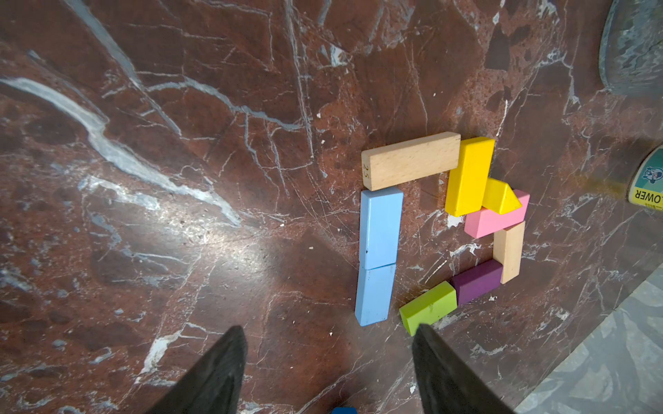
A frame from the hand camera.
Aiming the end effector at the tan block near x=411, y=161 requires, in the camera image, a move up.
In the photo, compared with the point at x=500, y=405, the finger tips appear higher.
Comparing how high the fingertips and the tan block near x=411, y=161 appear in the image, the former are lower.
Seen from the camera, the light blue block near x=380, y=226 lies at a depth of 18.0 centimetres.
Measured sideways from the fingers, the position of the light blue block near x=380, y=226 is 3.9 centimetres right.
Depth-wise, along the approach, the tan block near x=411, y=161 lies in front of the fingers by 10.1 centimetres.
